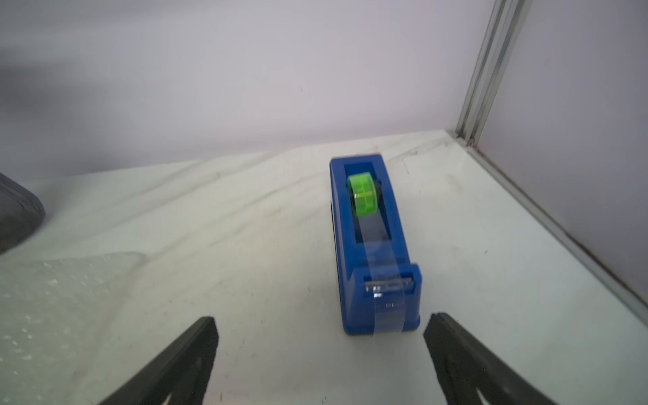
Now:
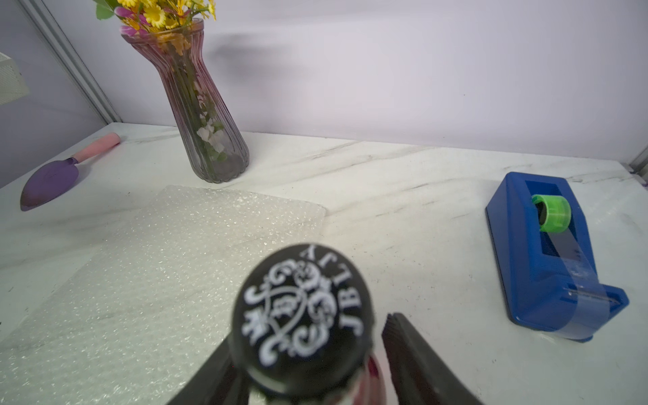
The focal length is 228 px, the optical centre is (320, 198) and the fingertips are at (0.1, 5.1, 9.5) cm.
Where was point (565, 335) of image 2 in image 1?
[389, 331]
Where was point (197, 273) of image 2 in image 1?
out of view
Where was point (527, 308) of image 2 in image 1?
[350, 314]
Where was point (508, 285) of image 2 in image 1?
[342, 288]
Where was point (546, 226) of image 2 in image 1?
[359, 210]
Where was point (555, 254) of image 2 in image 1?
[362, 241]
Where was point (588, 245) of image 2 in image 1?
[397, 221]
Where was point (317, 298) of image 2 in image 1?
out of view
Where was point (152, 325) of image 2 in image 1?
out of view
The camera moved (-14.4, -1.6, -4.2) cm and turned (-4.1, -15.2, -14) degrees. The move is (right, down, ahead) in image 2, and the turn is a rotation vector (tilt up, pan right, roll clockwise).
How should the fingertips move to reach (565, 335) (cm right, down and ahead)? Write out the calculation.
In image 1: (389, 331)
Lens distortion: small
Corrected for the turn = (389, 331) rotated by (4.1, 15.2, 14) degrees = (421, 343)
Shift in x = 421 - 565 = -144 px
Pixels from centre = 421 - 320 = 101 px
Depth = (focal length * move right - pixels from centre * move ahead) / shift = (228 * (-14.4) - 101 * (-4.2)) / (-144) = (-3283.2 - (-424.2)) / (-144) = -2859 / (-144) = 19.9 cm
Right of the camera: about 21.5 cm
Down from the camera: about 11.2 cm
From the fingertips = (right, down, depth) - fingertips = (21.5, 11.2, 19.9) - (0.1, 5.1, 9.5) = (21.4, 6.1, 10.4) cm
Is that point where the fingertips would close? no
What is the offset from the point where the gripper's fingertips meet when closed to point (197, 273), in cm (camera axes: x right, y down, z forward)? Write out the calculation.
In image 1: out of view, so can't triangulate
Depth by eye: about 29.1 cm
Right of the camera: about -15.7 cm
Down from the camera: about 8.9 cm
From the fingertips = (right, down, depth) - fingertips = (-15.7, 8.9, 29.1) - (0.1, 5.1, 9.5) = (-15.8, 3.8, 19.6) cm
Is that point where the fingertips would close? no
